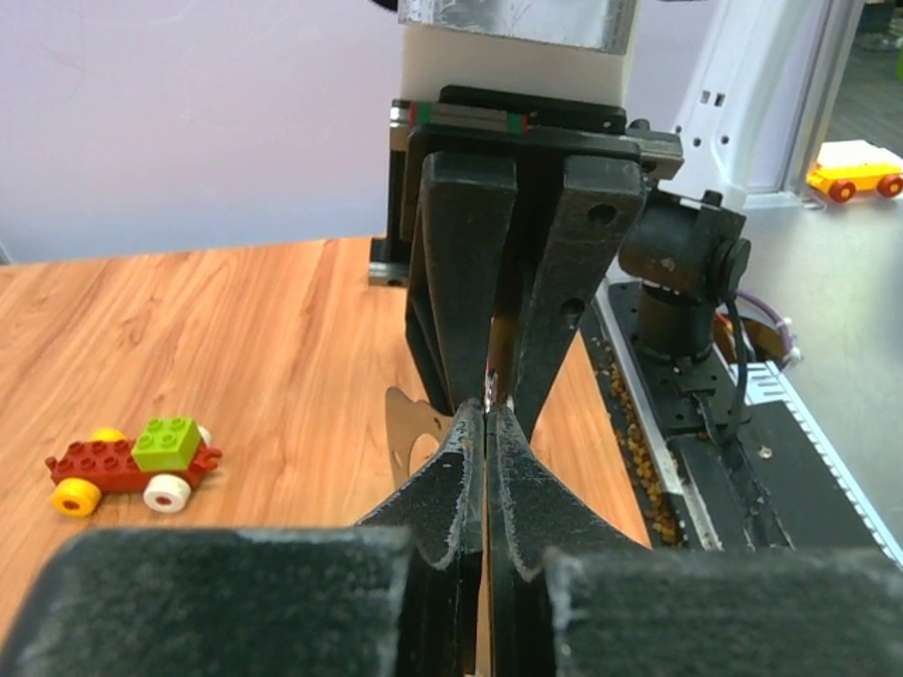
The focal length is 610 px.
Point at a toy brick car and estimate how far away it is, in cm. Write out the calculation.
Position in the image: (160, 464)
Opposite edges: (50, 474), (218, 461)
Size in pixels = √((218 - 50)² + (474 - 461)²) = 169 px
Real size ≈ 11.2 cm
Depth = focal length × real size / size in pixels = 610 × 11.2 / 169 = 40.4 cm
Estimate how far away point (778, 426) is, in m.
0.456
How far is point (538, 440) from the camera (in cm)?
46.1
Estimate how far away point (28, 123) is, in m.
0.672
